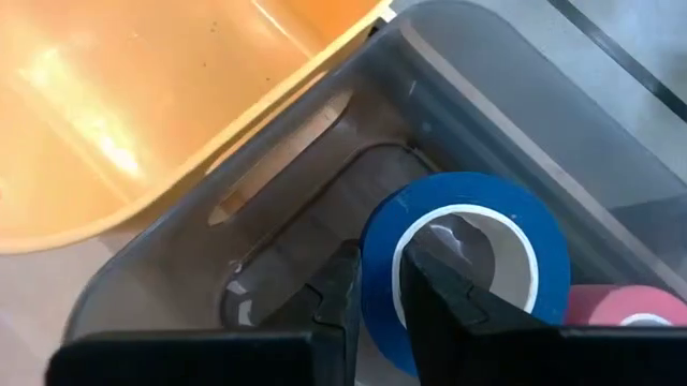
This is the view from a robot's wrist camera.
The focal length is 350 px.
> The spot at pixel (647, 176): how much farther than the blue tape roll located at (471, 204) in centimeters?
5.2 cm.
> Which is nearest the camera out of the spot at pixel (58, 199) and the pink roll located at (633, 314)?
The pink roll located at (633, 314).
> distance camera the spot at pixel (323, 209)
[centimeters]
16.2 cm.
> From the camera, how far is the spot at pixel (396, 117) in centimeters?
16.8 cm.
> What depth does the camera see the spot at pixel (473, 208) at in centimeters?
10.5 cm.
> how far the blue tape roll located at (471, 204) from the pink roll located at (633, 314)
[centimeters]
6.9 cm.
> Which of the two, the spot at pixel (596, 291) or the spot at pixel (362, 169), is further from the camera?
The spot at pixel (362, 169).
